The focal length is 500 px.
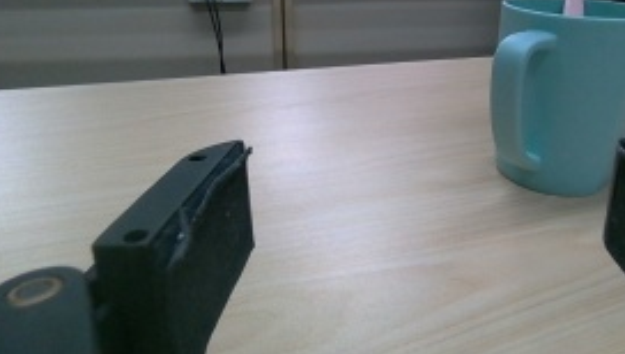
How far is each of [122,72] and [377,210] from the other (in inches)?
50.80

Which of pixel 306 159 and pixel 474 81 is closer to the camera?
pixel 306 159

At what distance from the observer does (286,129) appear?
367 mm

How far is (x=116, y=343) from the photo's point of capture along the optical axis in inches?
2.69

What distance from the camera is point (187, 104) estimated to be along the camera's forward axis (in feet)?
1.381

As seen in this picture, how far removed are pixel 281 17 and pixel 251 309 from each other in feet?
4.446

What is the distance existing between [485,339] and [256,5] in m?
1.370

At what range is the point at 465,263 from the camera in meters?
0.219

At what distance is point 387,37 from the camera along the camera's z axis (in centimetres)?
159.0

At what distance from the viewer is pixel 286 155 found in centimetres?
32.9

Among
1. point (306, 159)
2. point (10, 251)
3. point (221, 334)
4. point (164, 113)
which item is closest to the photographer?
point (221, 334)

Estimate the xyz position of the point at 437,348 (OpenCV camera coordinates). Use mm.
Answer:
(45, 61, 177)

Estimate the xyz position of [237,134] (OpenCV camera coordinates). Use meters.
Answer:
(-0.051, -0.031, 0.363)

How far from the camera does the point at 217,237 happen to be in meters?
0.082

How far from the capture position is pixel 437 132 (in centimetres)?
35.8

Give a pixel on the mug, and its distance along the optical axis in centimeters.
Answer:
[566,93], 23.6 centimeters

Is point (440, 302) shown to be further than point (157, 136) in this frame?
No

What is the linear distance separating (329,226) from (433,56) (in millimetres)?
1544
